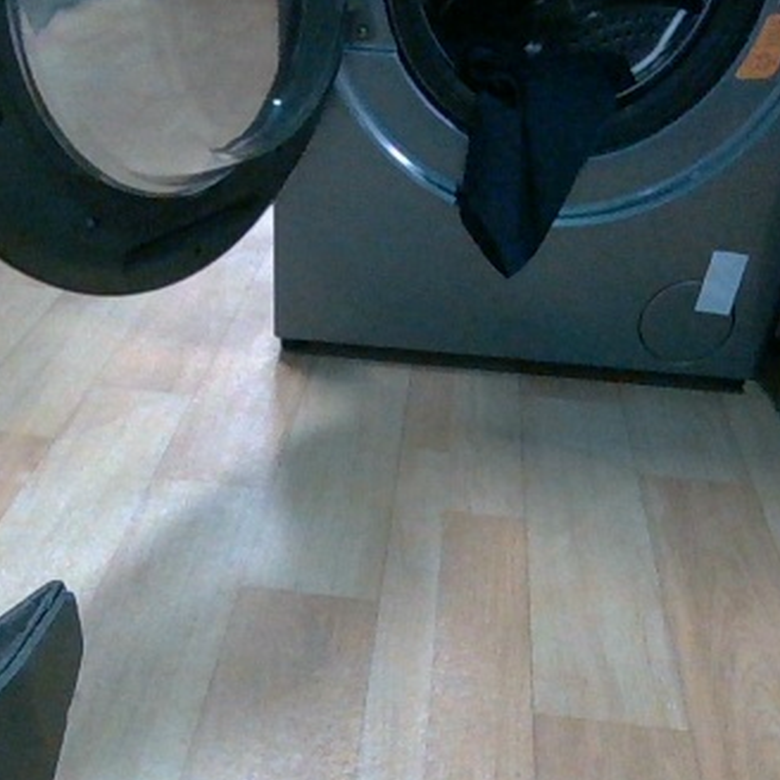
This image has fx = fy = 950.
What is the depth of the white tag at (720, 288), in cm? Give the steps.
Physical span ≈ 7.2 cm
Opposite edges: (713, 312), (733, 253)
Span in pixels = √((733 - 713)² + (312 - 253)²) = 62 px
Depth = focal length × physical span / span in pixels = 950 × 7.2 / 62 = 110.3 cm
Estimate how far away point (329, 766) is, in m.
0.711
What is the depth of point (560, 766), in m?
0.720
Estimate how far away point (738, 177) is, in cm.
103.1
